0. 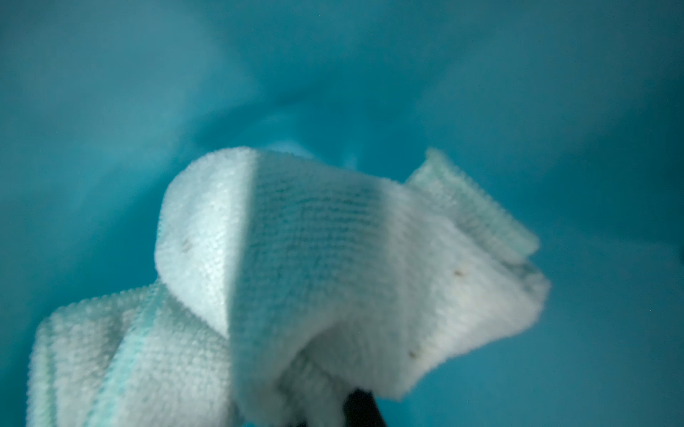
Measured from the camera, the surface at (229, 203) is 7 centimetres away.
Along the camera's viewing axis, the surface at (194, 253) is 7 centimetres out.
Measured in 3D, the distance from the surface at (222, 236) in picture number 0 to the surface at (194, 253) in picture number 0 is 1 centimetre.
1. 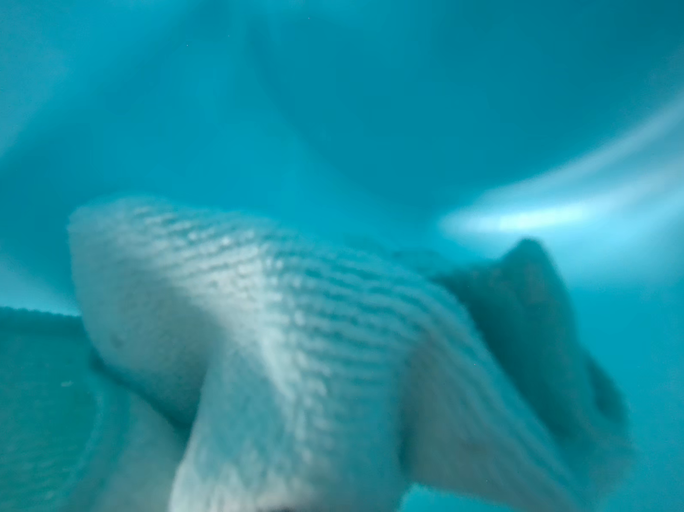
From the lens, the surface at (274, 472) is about 6 centimetres away.
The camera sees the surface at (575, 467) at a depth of 7 centimetres.
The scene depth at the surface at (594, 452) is 8 centimetres.
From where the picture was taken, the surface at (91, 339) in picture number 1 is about 6 centimetres away.
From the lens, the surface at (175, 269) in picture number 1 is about 6 centimetres away.
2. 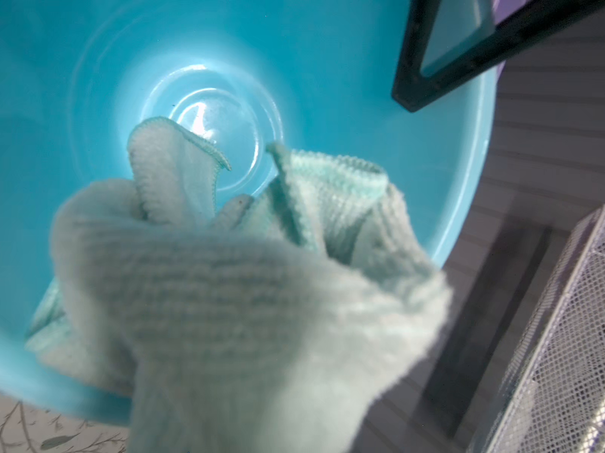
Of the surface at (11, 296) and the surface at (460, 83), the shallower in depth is the surface at (11, 296).
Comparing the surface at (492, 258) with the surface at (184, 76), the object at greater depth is the surface at (492, 258).
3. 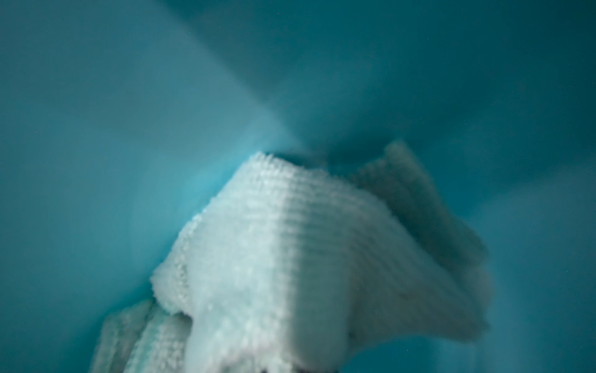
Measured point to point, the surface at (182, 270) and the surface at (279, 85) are 7 centimetres apart.
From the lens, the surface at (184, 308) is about 8 centimetres away.
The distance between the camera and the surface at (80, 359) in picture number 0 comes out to 7 centimetres.
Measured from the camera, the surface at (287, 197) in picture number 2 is 6 centimetres away.
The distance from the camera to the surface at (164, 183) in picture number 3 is 6 centimetres.
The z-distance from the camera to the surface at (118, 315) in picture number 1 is 6 centimetres.
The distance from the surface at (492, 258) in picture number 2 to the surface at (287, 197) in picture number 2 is 57 centimetres.
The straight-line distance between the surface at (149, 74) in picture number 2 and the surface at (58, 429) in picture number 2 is 35 centimetres.
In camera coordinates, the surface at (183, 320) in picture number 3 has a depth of 8 centimetres.
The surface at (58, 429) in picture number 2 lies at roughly 25 centimetres from the camera.
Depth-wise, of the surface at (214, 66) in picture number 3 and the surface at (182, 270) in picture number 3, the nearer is the surface at (214, 66) in picture number 3.
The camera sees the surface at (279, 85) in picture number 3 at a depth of 5 centimetres.
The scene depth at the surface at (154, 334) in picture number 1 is 6 centimetres.
